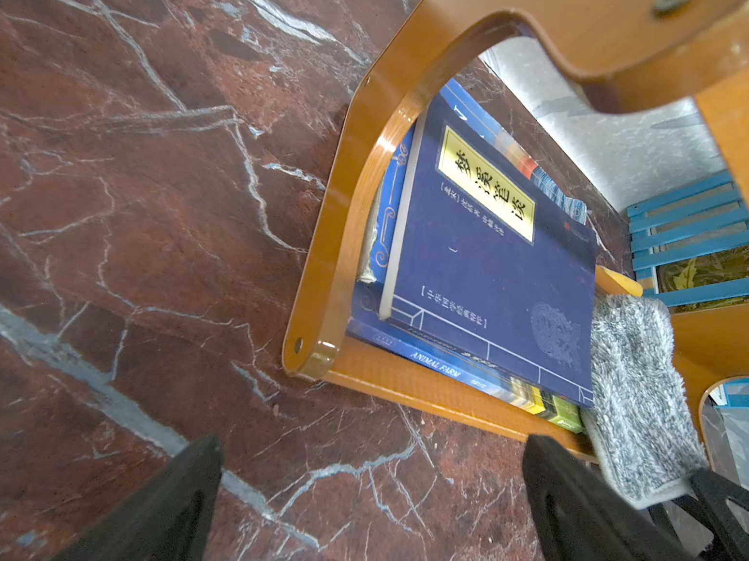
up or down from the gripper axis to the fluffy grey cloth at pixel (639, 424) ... down
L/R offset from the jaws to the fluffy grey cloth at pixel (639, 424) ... 18.9 centimeters to the right
